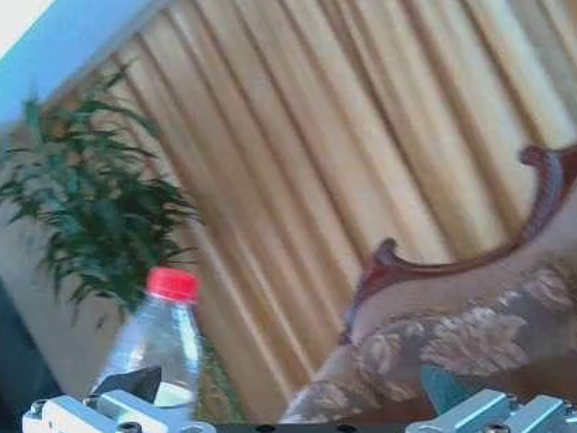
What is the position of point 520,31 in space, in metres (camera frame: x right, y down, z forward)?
(0.883, -0.703, 2.170)

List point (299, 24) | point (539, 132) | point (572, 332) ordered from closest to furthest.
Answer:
point (572, 332)
point (539, 132)
point (299, 24)

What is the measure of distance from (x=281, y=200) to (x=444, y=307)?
1.154m

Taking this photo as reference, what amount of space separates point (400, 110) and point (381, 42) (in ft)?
0.980

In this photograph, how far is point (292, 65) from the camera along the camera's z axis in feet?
8.496

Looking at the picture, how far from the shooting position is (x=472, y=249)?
95.68 inches

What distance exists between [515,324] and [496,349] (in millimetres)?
94

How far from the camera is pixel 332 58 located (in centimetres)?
250.9

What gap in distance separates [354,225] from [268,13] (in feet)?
3.478

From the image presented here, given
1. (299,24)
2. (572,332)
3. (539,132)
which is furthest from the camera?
(299,24)

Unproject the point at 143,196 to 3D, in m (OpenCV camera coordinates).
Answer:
(-0.603, -0.084, 2.277)

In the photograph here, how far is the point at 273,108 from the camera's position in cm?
266.8

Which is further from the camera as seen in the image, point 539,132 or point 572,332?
point 539,132

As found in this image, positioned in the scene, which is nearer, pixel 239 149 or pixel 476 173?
pixel 476 173

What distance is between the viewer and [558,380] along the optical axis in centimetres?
65.7

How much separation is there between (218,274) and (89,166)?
36.14 inches

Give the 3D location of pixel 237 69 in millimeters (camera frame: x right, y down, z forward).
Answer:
(-247, -708, 2699)

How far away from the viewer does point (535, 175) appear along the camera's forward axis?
179.0 cm

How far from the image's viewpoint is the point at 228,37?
268.5 centimetres

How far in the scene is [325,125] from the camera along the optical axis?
2590 mm

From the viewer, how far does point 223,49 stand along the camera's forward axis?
2705 mm

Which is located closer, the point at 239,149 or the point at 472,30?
the point at 472,30

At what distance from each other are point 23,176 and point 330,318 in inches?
62.78
